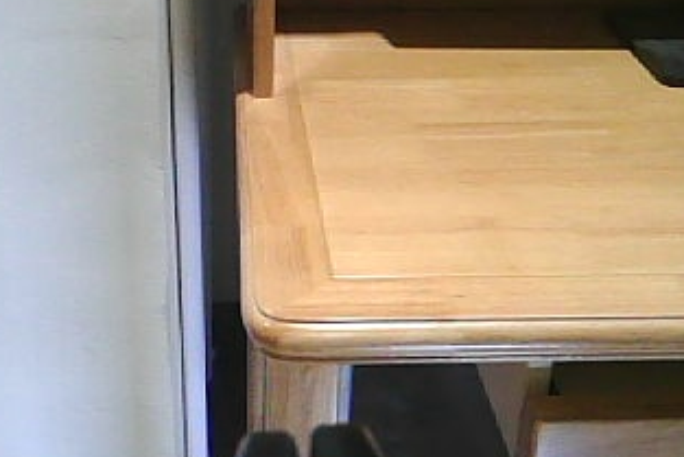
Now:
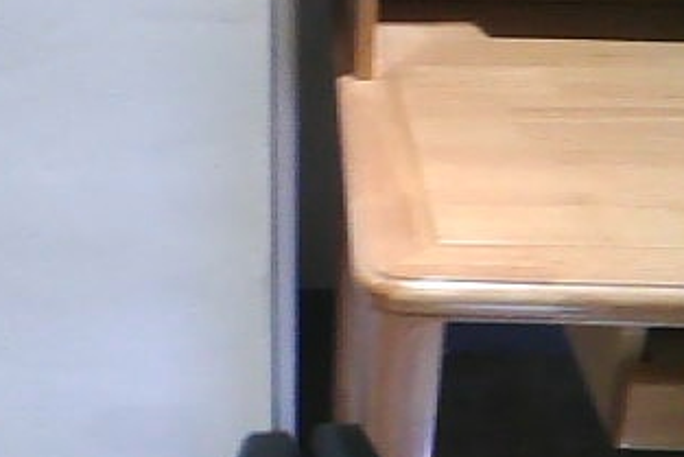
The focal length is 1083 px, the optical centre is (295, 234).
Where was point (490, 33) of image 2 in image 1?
[396, 44]
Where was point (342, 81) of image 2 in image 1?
[240, 99]
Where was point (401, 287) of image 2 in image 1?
[293, 330]
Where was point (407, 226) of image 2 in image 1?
[301, 261]
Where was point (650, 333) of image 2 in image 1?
[555, 366]
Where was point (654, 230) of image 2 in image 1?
[560, 256]
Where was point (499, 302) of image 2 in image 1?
[398, 342]
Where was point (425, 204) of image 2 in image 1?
[321, 233]
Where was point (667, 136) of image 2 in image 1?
[574, 152]
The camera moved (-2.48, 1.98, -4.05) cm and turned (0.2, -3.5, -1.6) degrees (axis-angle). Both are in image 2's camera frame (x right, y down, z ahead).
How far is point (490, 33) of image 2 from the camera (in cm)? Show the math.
Same point in image 1: (396, 44)
Lens distortion: small
Without the rotation = (396, 44) rotated by (-0.2, 3.5, 1.6) degrees = (468, 50)
Disparity in x = 468 - 490 = -22 px
Pixels from centre = 468 - 295 = 173 px
Depth = (focal length · move right - pixels from centre · move ahead) / disparity = (1083 · (-2.48) - 173 · (-4.05)) / (-22) = (-2685.84 - (-700.65)) / (-22) = -1985.19 / (-22) = 90.2 cm
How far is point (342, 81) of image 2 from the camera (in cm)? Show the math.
Same point in image 1: (240, 99)
Lens distortion: small
Without the rotation = (240, 99) rotated by (-0.2, 3.5, 1.6) degrees = (310, 102)
Disparity in x = 310 - 342 = -32 px
Pixels from centre = 310 - 295 = 15 px
Depth = (focal length · move right - pixels from centre · move ahead) / disparity = (1083 · (-2.48) - 15 · (-4.05)) / (-32) = (-2685.84 - (-60.75)) / (-32) = -2625.09 / (-32) = 82.0 cm
